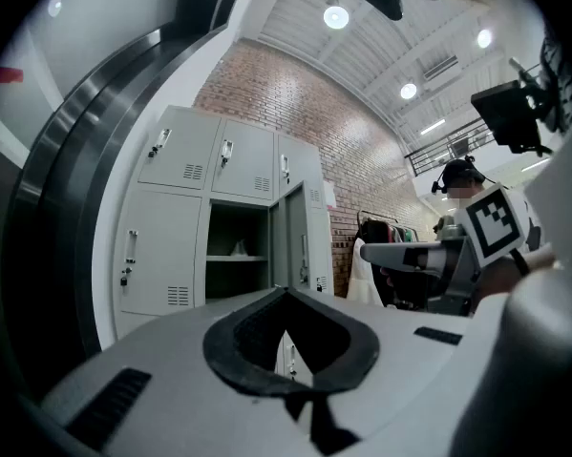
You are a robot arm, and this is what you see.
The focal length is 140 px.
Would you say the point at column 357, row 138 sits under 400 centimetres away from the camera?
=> Yes.
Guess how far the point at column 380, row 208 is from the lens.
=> Approx. 186.8 centimetres.
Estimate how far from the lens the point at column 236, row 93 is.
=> Approx. 106.0 centimetres.
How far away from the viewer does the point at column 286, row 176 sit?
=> Approx. 67.0 centimetres.
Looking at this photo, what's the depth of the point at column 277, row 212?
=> Approx. 54.7 centimetres.
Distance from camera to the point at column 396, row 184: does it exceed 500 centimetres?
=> No.
